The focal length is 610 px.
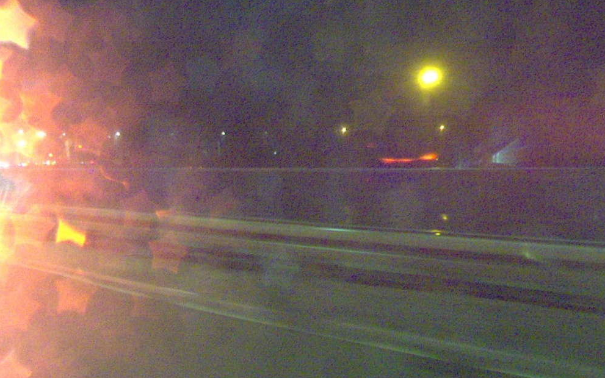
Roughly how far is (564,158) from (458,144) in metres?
36.5

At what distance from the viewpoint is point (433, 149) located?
110 ft

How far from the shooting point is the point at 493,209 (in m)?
8.28

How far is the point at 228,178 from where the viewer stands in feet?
34.9

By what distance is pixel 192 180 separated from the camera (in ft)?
36.2

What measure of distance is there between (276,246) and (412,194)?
2999 millimetres

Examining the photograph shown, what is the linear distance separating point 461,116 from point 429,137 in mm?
32480

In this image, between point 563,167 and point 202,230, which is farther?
point 563,167

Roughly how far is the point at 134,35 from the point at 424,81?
32.2 metres

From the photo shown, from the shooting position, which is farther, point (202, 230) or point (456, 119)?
point (456, 119)

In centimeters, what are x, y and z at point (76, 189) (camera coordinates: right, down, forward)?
(-510, 3, 1317)

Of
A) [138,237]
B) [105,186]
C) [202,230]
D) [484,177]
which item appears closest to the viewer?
[202,230]

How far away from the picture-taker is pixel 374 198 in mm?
9130

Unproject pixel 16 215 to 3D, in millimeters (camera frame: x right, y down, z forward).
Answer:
(-4654, 444, 9351)

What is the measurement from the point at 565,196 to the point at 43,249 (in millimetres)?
7103

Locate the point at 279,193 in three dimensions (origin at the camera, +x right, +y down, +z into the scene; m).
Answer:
(-0.39, 0.07, 9.91)

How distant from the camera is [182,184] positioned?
11.2 m

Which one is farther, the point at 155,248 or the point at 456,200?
the point at 456,200

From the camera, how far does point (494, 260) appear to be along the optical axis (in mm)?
5282

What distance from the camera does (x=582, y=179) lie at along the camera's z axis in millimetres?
7776

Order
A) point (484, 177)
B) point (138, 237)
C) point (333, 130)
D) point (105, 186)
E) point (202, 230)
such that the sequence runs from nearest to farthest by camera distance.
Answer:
point (202, 230) → point (138, 237) → point (484, 177) → point (105, 186) → point (333, 130)

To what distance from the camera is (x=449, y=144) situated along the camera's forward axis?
4346cm

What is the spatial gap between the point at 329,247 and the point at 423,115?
2846 cm
